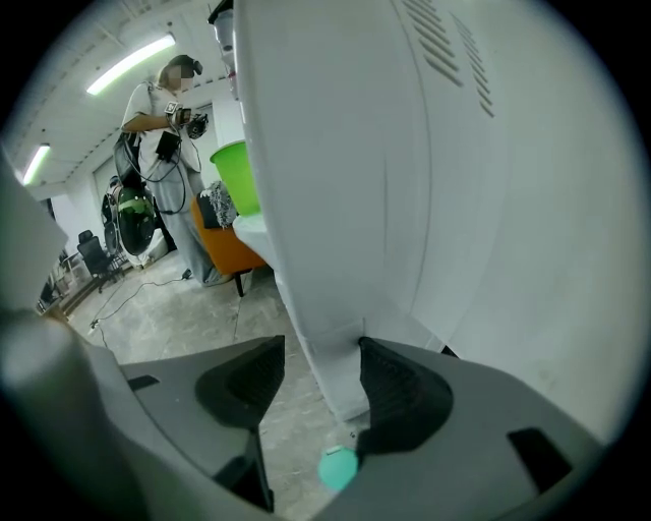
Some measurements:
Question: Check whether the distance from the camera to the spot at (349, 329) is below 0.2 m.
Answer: yes

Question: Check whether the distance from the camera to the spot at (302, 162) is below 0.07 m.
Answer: yes

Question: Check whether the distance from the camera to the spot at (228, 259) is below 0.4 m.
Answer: no

